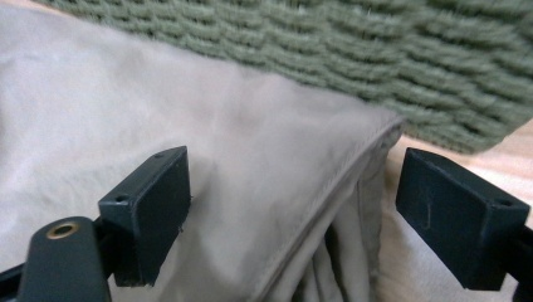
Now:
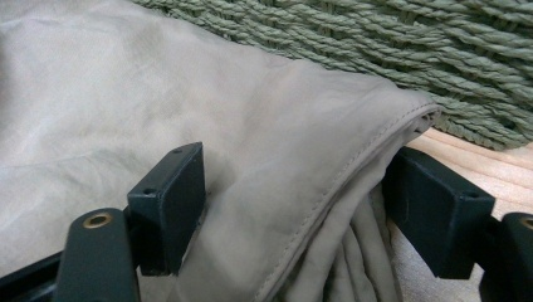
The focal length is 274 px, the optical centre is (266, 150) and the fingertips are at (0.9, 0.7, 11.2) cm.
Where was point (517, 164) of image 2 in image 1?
[486, 166]
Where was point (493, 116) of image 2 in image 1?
[457, 122]
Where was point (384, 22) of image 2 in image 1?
[343, 41]
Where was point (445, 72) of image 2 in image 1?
[406, 84]
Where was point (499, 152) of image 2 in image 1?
[468, 156]
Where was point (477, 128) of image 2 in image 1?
[444, 133]
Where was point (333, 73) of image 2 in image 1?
[305, 90]
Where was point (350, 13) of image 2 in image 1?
[313, 34]
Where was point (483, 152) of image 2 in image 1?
[454, 156]
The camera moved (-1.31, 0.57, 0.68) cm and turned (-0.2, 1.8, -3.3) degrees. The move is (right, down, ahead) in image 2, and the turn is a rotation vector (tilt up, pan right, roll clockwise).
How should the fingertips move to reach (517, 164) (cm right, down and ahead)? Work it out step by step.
In image 1: (486, 166)
Lens distortion: small
Without the rotation = (486, 166) rotated by (0.2, -1.8, 3.3) degrees = (471, 177)
Disparity in x = 471 - 517 = -46 px
Pixels from centre = 471 - 266 = 205 px
Depth = (focal length · move right - pixels from centre · move ahead) / disparity = (274 · (-1.31) - 205 · 0.68) / (-46) = (-358.94 - 139.4) / (-46) = -498.34 / (-46) = 10.8 cm
Right of the camera = (x - centre x) · depth / focal length = (517 - 266) · 10.8 / 274 = 9.9 cm
Down from the camera = (y - centre y) · depth / focal length = (164 - 150) · 10.8 / 274 = 0.6 cm
From the fingertips = (right, down, depth) - fingertips = (9.9, 0.6, 10.8) - (0.9, 0.7, 11.2) = (9.0, -0.1, -0.4) cm
Between the fingers? no
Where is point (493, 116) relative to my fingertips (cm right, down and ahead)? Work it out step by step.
In image 1: (457, 122)
Lens distortion: small
Without the rotation = (457, 122) rotated by (0.2, -1.8, 3.3) degrees = (446, 132)
Disparity in x = 446 - 493 = -47 px
Pixels from centre = 446 - 266 = 180 px
Depth = (focal length · move right - pixels from centre · move ahead) / disparity = (274 · (-1.31) - 180 · 0.68) / (-47) = (-358.94 - 122.4) / (-47) = -481.34 / (-47) = 10.2 cm
Right of the camera ≈ 8.6 cm
Down from the camera ≈ -1.3 cm
From the fingertips = (right, down, depth) - fingertips = (8.6, -1.3, 10.2) - (0.9, 0.7, 11.2) = (7.7, -2.0, -1.0) cm
Between the fingers? no
